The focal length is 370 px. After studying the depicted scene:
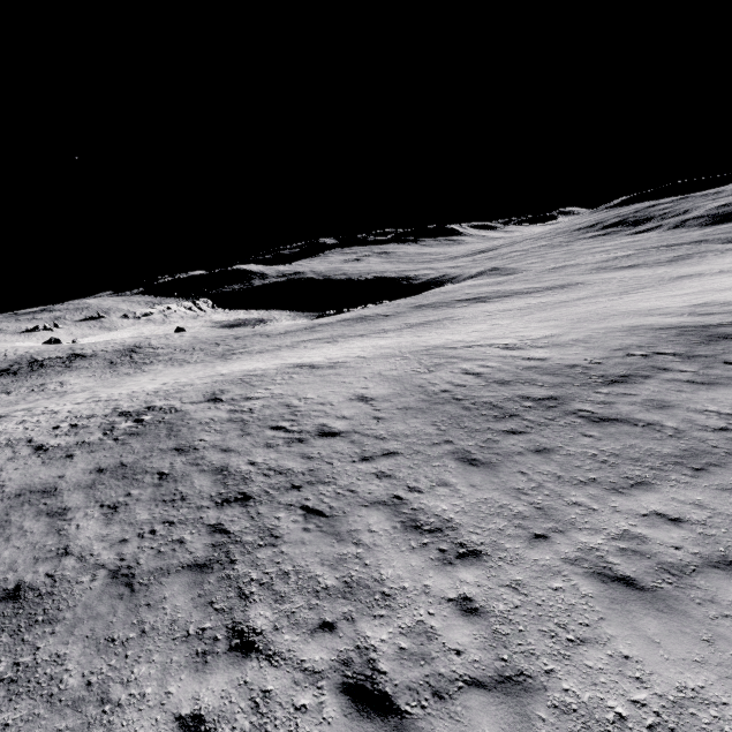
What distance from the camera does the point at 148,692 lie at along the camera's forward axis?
5.38m

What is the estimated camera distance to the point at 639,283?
136 feet

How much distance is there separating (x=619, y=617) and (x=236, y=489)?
8.63 meters

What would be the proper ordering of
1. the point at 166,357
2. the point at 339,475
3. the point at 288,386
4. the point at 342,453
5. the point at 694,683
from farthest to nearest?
the point at 166,357 → the point at 288,386 → the point at 342,453 → the point at 339,475 → the point at 694,683

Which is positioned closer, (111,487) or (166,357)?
(111,487)

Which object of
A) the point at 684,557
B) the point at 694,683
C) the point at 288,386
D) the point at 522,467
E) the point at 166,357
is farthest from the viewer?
the point at 166,357

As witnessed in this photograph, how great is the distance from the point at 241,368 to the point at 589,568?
26.7 m

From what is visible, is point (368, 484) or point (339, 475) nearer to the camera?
point (368, 484)

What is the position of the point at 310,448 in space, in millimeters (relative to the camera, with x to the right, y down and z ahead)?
(-1747, 2635, 11610)

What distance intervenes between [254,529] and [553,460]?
7.32 meters

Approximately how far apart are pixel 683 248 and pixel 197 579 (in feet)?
296

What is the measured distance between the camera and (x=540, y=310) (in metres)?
33.6

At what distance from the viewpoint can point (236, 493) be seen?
986cm

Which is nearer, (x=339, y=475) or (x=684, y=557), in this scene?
(x=684, y=557)

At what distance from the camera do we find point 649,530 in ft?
21.6

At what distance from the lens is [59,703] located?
5.42m

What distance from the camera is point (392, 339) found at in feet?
107

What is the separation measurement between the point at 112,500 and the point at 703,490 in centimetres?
1432

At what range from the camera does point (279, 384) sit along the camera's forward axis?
19.4 metres

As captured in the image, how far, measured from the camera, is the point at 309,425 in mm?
13276

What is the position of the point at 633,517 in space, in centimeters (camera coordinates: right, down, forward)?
(505, 287, 695)

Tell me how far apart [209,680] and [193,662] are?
1.60 feet

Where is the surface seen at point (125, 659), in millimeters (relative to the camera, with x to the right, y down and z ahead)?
(-3865, 4723, 5903)
